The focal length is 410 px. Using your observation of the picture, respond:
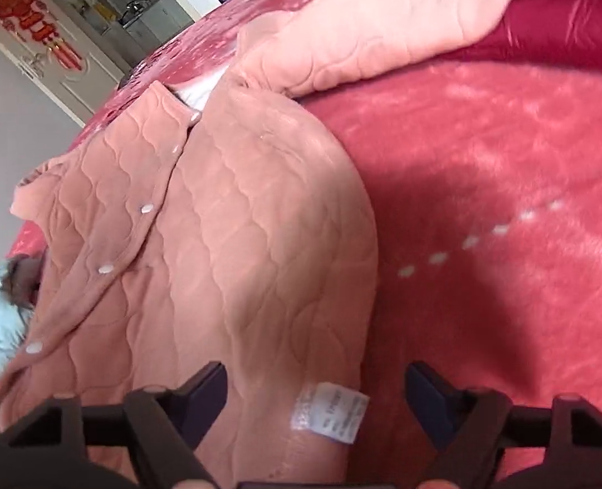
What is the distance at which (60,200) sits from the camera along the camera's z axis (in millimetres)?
413

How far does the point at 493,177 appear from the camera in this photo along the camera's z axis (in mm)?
199

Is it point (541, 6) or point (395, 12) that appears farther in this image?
point (395, 12)

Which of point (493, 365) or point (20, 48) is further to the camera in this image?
point (20, 48)

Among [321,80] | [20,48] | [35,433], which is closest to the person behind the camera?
[35,433]

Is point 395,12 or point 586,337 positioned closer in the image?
point 586,337

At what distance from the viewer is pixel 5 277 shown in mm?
473

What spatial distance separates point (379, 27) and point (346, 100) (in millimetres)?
77

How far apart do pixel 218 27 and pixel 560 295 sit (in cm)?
105.6

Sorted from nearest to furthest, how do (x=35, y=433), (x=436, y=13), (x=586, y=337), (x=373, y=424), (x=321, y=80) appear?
1. (x=35, y=433)
2. (x=586, y=337)
3. (x=373, y=424)
4. (x=436, y=13)
5. (x=321, y=80)

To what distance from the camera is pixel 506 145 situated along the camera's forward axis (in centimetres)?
20.9

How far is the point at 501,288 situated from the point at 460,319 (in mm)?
22

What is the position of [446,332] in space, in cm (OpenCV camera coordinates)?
(6.0, 3.6, 16.2)

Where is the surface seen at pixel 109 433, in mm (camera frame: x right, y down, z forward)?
(-43, 40, 77)

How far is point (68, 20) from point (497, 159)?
3.261 meters

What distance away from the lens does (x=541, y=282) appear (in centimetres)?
15.0

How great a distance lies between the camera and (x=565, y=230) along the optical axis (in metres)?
0.158

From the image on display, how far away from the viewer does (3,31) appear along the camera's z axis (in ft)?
6.035

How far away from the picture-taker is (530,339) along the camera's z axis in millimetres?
139

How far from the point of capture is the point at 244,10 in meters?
0.896

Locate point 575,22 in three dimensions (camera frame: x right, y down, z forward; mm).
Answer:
(165, -141, 187)

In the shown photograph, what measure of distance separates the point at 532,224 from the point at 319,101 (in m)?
0.229

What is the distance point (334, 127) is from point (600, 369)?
0.248 meters
